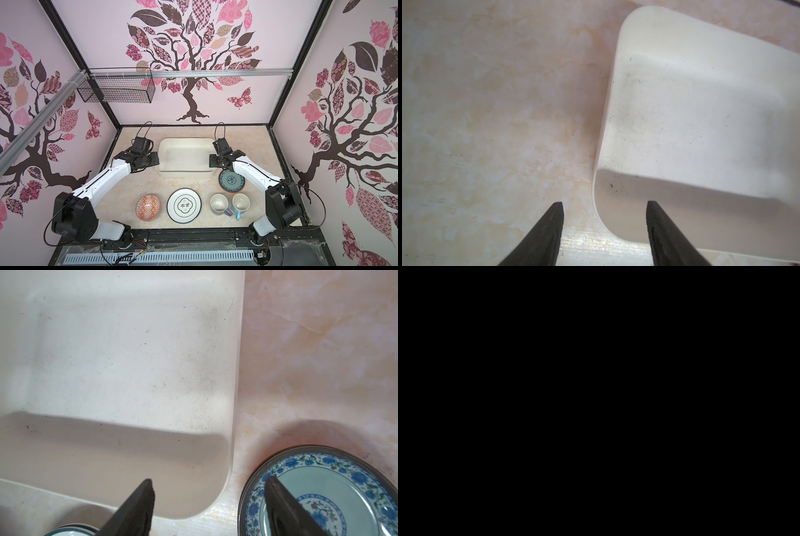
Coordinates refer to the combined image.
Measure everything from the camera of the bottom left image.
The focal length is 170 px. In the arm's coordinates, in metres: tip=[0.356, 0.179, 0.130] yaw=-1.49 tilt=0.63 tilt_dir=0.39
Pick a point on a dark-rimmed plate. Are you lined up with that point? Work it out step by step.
Dark-rimmed plate: pixel (312, 449)
Where the gripper would land, going straight down: (228, 447)
Offset right in the picture ≈ 0.085 m
Offset up in the picture ≈ 0.005 m
Picture right, in the arm's axes = (cos(yaw), sin(yaw)) = (cos(-1.49), sin(-1.49)) = (0.081, -0.997)
Picture up, in the arm's axes = (-sin(yaw), cos(yaw)) = (0.997, 0.081)
Move = offset right × picture right + offset up × picture up = 0.085 × (0.081, -0.997) + 0.005 × (0.997, 0.081) = (0.012, -0.084) m
Goal = tip + move = (0.356, 0.179) + (0.012, -0.084) = (0.368, 0.095) m
Length of the move = √(0.012² + (-0.084)²) = 0.085 m
Lined up (within 0.02 m)? 0.085 ≥ 0.02, so no
